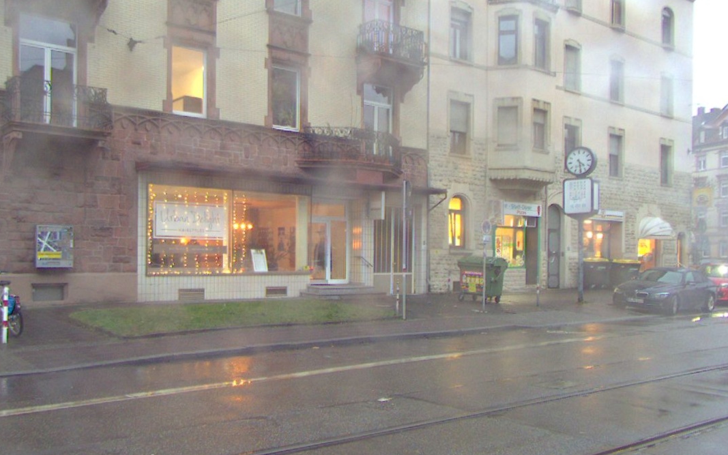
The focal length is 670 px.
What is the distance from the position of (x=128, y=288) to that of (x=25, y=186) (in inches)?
145

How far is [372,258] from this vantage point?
2403cm

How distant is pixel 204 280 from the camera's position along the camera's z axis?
1886cm

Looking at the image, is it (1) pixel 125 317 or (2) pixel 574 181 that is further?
(2) pixel 574 181

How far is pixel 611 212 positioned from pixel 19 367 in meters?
30.1

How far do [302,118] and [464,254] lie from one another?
676 cm

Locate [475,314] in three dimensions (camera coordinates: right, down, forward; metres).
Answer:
(2.72, 2.12, 17.50)

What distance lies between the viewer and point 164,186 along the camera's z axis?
18.8 meters

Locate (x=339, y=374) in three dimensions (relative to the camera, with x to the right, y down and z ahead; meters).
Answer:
(-0.87, 4.83, 23.04)

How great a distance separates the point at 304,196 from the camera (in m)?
21.7

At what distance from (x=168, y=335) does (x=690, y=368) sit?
7.83 meters

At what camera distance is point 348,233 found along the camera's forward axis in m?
23.4

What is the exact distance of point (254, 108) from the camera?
20239 millimetres

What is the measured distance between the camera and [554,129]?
1238 inches

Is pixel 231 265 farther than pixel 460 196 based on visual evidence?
No

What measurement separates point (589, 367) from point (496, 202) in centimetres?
1789

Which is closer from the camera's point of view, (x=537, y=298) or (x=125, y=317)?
(x=125, y=317)

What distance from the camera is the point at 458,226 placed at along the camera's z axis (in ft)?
89.7

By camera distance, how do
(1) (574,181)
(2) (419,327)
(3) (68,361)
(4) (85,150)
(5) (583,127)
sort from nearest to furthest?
1. (3) (68,361)
2. (2) (419,327)
3. (4) (85,150)
4. (1) (574,181)
5. (5) (583,127)

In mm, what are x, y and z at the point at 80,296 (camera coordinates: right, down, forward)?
(-7215, 1678, 16259)

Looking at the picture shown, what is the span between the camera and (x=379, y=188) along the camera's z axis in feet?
74.8

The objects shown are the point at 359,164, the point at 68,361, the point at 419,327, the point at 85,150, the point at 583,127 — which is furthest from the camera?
the point at 583,127

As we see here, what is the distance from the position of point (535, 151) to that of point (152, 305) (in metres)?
18.7
